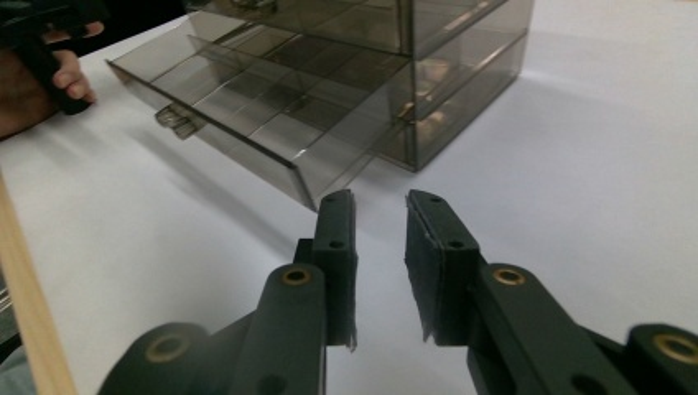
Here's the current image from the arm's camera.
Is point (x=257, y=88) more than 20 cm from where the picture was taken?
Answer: Yes.
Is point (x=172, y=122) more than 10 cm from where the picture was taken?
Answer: Yes.
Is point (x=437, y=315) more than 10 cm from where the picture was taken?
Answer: No.
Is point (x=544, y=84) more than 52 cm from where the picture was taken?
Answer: No.
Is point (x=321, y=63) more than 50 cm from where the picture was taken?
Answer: No.
